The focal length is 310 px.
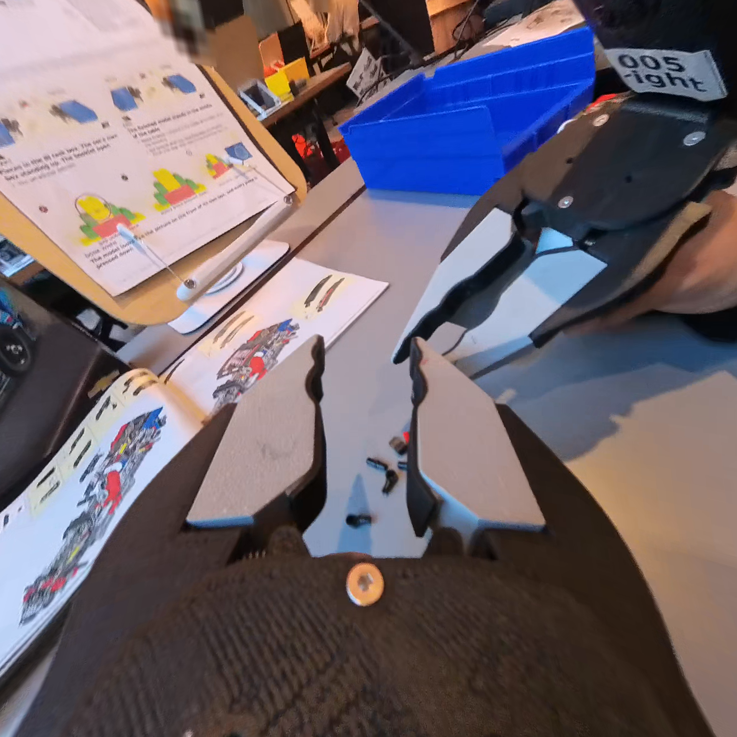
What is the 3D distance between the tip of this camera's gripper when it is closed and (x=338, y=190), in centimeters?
58.2

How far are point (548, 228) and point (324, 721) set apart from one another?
19.6cm

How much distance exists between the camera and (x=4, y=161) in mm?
303

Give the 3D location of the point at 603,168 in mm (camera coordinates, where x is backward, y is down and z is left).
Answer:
(-135, -87, -103)

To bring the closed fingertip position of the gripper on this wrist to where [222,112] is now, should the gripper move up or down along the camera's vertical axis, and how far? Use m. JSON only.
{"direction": "up", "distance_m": 0.337}

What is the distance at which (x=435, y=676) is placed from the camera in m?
0.04

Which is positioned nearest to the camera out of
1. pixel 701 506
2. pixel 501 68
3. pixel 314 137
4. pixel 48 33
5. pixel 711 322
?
pixel 701 506

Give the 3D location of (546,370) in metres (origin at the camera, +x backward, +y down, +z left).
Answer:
(-0.227, 0.001, -0.131)

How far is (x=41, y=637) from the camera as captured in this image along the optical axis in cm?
22.3

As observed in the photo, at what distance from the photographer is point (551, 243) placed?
0.16m

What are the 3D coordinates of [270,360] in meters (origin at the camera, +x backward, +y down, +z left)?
(-0.340, -0.009, 0.107)

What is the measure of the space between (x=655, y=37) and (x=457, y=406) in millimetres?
132

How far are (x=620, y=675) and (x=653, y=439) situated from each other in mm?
188

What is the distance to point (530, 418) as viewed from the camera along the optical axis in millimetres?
209

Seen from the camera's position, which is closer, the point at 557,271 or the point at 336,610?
the point at 336,610

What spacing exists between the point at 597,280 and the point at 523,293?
0.03 metres

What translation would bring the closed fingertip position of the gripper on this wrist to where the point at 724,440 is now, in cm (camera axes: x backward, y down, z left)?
(-1.4, 5.4, -19.2)

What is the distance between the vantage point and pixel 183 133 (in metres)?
0.40

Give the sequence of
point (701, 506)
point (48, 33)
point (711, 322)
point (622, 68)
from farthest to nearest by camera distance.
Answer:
point (48, 33), point (711, 322), point (701, 506), point (622, 68)

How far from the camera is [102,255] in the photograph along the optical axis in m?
0.34

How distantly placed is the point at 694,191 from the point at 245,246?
0.42m

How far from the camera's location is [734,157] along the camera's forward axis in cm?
11.2

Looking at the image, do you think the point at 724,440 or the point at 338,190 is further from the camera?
the point at 338,190

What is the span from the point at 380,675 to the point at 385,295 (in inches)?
13.12

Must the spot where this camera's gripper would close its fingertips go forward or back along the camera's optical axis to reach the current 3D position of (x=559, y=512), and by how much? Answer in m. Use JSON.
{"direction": "back", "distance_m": 0.088}

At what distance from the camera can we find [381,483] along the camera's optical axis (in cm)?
21.6

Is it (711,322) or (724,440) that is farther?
(711,322)
